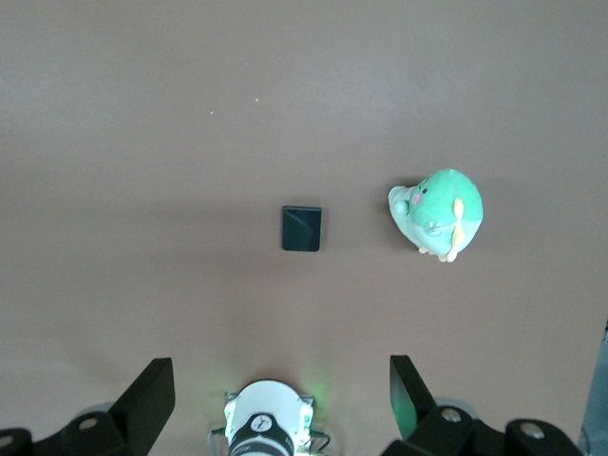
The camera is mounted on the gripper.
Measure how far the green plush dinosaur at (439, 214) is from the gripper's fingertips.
Something like 404 mm.
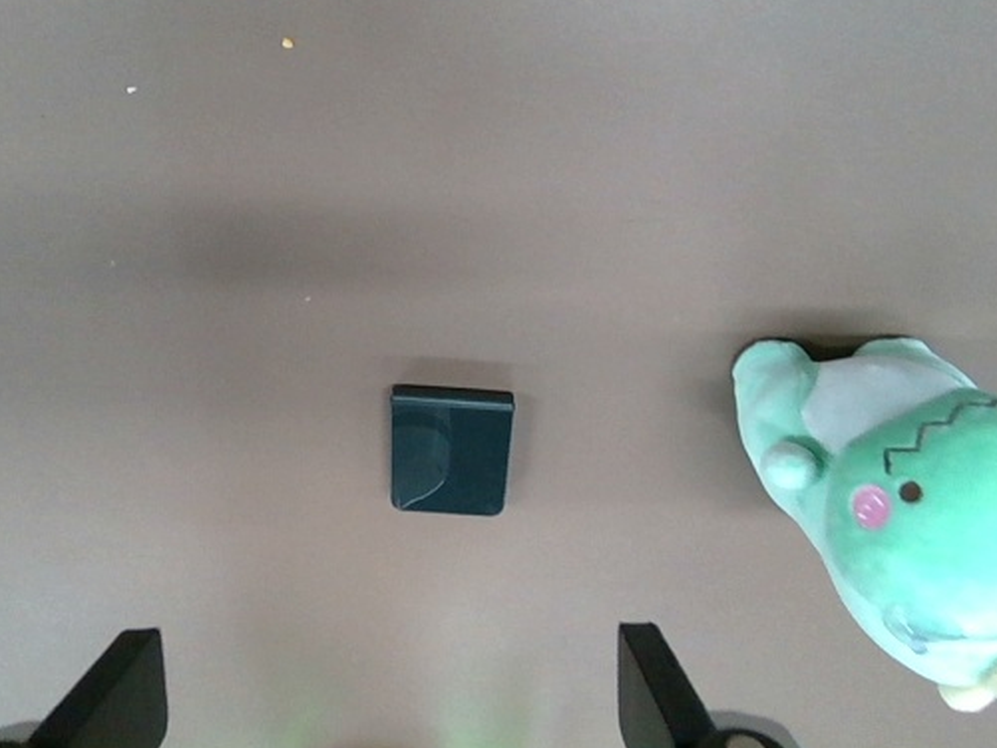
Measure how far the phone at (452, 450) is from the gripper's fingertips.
Something like 292 mm.
